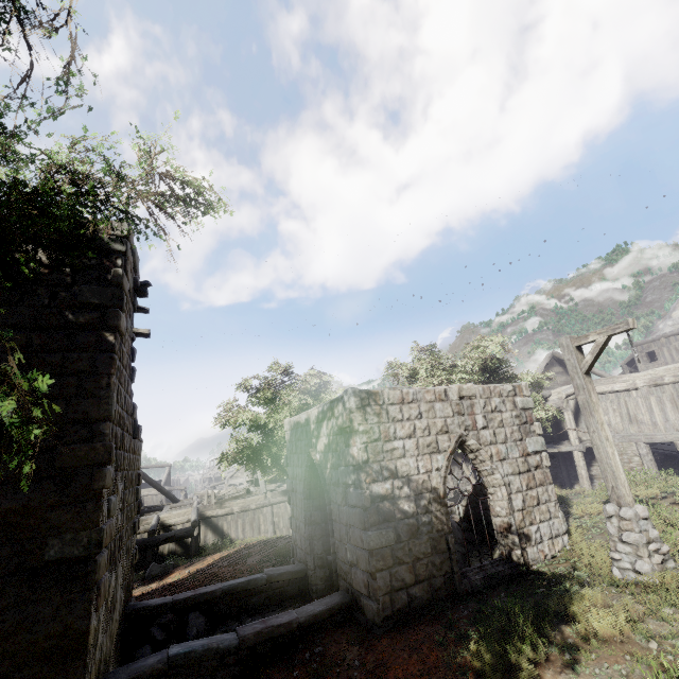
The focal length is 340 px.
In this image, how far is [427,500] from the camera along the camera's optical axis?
782cm

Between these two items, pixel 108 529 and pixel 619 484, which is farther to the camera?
pixel 619 484

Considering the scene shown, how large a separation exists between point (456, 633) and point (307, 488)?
5562mm

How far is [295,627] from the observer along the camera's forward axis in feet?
23.2

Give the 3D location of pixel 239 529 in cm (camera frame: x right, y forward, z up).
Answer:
(-675, 2284, -1281)

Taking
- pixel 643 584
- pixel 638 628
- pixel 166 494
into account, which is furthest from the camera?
pixel 166 494

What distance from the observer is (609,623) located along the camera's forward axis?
4969mm

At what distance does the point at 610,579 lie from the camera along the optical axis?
6375mm

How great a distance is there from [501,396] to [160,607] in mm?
10727

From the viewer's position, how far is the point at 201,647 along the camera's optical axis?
6.38m

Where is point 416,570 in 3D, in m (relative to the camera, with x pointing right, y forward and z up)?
(1.63, 7.20, -4.89)

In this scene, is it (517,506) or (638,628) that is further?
(517,506)

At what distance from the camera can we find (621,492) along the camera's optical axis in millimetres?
6738

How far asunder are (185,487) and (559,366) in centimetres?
4374

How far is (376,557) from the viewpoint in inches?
274

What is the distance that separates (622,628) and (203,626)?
29.0 ft

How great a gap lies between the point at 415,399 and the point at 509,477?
339 cm

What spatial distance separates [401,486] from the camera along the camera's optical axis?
768 cm

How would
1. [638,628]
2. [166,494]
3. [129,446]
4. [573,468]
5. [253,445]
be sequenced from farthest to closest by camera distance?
[166,494]
[573,468]
[253,445]
[129,446]
[638,628]

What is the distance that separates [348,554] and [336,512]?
97cm

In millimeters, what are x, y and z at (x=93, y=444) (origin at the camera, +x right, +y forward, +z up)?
(-4115, 5688, -1751)

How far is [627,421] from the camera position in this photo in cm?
1695

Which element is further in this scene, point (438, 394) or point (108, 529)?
point (438, 394)
